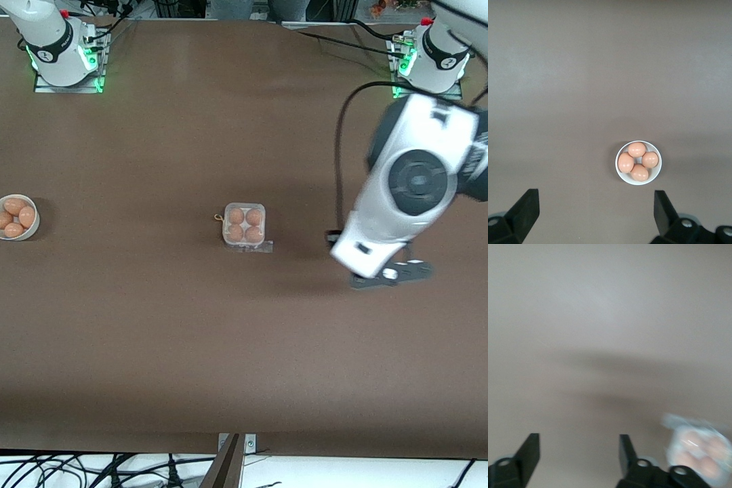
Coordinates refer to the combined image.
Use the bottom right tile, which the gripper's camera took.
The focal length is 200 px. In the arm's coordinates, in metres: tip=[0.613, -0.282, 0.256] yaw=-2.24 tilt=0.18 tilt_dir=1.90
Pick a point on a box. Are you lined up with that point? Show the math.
Box: pixel (700, 448)
Spot straight below the gripper: (598, 368)
Offset right in the image ≈ 0.210 m
Offset up in the image ≈ -0.159 m
Image right, in the arm's axes = (cos(yaw), sin(yaw)) = (cos(-2.24), sin(-2.24)) = (-0.620, -0.784)
Image up, in the arm's axes = (-sin(yaw), cos(yaw)) = (0.784, -0.620)
Move = offset right * image right + offset up * image up = 0.210 * (-0.620, -0.784) + (-0.159) * (0.784, -0.620) = (-0.255, -0.066) m
Goal = tip + move = (0.613, -0.282) + (-0.255, -0.066) = (0.358, -0.348) m
Length of the move = sqrt((-0.255)^2 + (-0.066)^2) = 0.263 m
Lined up (within 0.02 m)? 0.263 >= 0.02, so no
